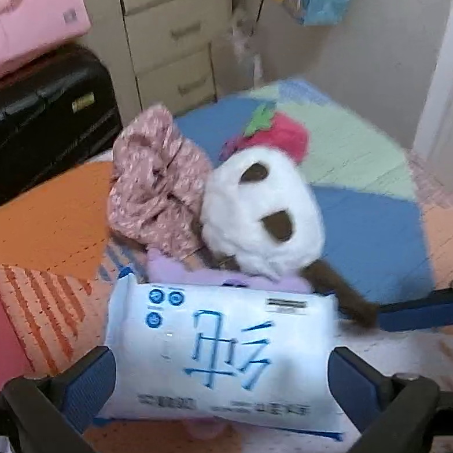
the depth move for the black suitcase at column 28, row 126 to reach the flowered pink scrunchie, relative to the camera, is closer
To place the flowered pink scrunchie at the white plush toy, the robot would have to move it horizontally to the right in the image.
In this shot, the vertical image direction of the black suitcase at column 28, row 126 with respect to the white plush toy is up.
the depth move for the white plush toy to reach the black suitcase at column 28, row 126, relative to the camera, is farther
To reach the black suitcase at column 28, row 126, the flowered pink scrunchie would have to move horizontally in the image, toward the left.
